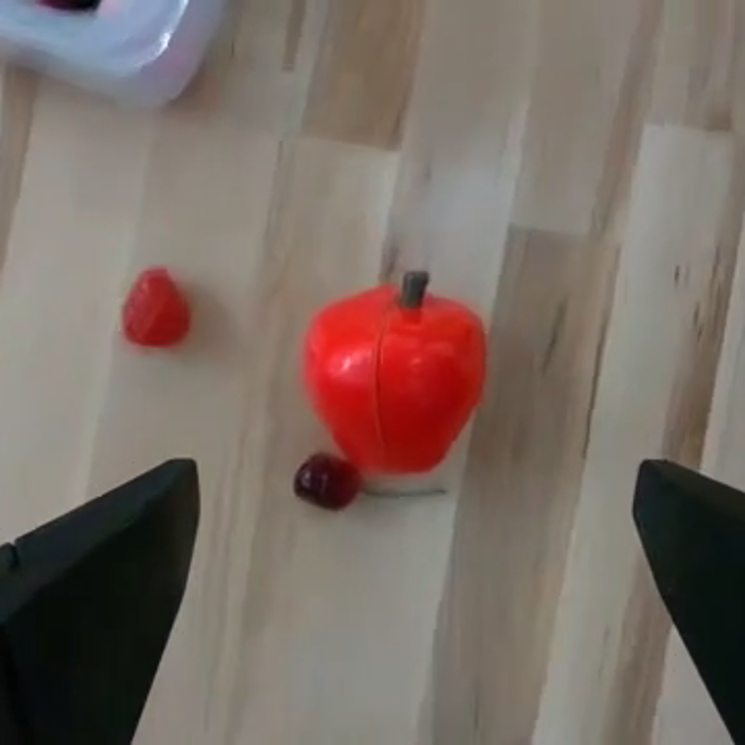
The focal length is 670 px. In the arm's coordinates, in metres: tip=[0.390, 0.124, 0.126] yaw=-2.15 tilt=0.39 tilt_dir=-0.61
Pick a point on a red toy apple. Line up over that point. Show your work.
Red toy apple: at (396, 340)
Where the gripper would land: (400, 451)
Error right in the picture ≈ -0.001 m
Error up in the picture ≈ 0.033 m
Picture right, in the arm's axes = (cos(yaw), sin(yaw)) = (cos(-2.15), sin(-2.15)) = (-0.547, -0.837)
Picture up, in the arm's axes = (-sin(yaw), cos(yaw)) = (0.837, -0.547)
Move = error right × picture right + error up × picture up = -0.001 × (-0.547, -0.837) + 0.033 × (0.837, -0.547) = (0.028, -0.017) m
New position = tip + move = (0.390, 0.124) + (0.028, -0.017) = (0.418, 0.107) m
Distance to move = √(0.028² + (-0.017)²) = 0.033 m
Lined up before the move (within 0.02 m)? 0.033 ≥ 0.02, so no
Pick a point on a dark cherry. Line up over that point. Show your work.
Dark cherry: at (328, 483)
Where the gripper would land: (400, 451)
Error right in the picture ≈ -0.024 m
Error up in the picture ≈ -0.013 m
Picture right, in the arm's axes = (cos(yaw), sin(yaw)) = (cos(-2.15), sin(-2.15)) = (-0.547, -0.837)
Picture up, in the arm's axes = (-sin(yaw), cos(yaw)) = (0.837, -0.547)
Move = error right × picture right + error up × picture up = -0.024 × (-0.547, -0.837) + (-0.013) × (0.837, -0.547) = (0.002, 0.027) m
New position = tip + move = (0.390, 0.124) + (0.002, 0.027) = (0.392, 0.151) m
Distance to move = √(0.002² + 0.027²) = 0.027 m
Lined up before the move (within 0.02 m)? 0.027 ≥ 0.02, so no
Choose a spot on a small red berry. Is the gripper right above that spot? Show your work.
Small red berry: at (156, 313)
Where the gripper would land: (400, 451)
Error right in the picture ≈ -0.081 m
Error up in the picture ≈ 0.045 m
Picture right, in the arm's axes = (cos(yaw), sin(yaw)) = (cos(-2.15), sin(-2.15)) = (-0.547, -0.837)
Picture up, in the arm's axes = (-sin(yaw), cos(yaw)) = (0.837, -0.547)
Move = error right × picture right + error up × picture up = -0.081 × (-0.547, -0.837) + 0.045 × (0.837, -0.547) = (0.082, 0.043) m
New position = tip + move = (0.390, 0.124) + (0.082, 0.043) = (0.472, 0.167) m
Distance to move = √(0.082² + 0.043²) = 0.093 m
Lined up (within 0.02 m)? 0.093 ≥ 0.02, so no
